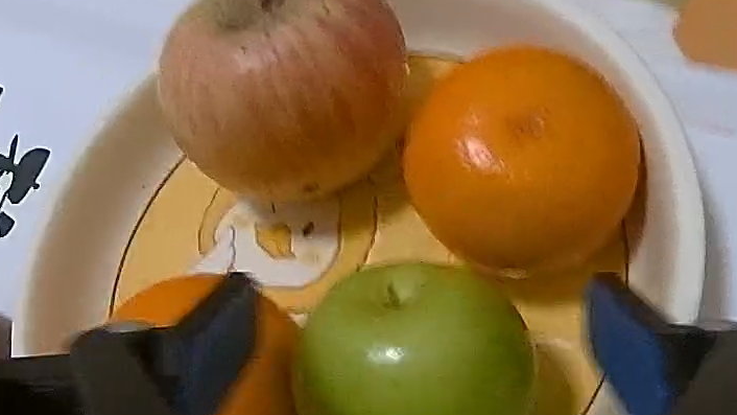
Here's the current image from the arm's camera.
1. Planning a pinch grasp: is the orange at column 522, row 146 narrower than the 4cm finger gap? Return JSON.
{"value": false}
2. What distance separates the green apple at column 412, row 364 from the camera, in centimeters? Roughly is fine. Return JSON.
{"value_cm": 14}
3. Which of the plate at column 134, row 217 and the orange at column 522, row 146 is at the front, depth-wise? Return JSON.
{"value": "orange"}
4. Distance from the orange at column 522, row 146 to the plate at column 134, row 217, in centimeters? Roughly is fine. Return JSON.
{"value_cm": 15}
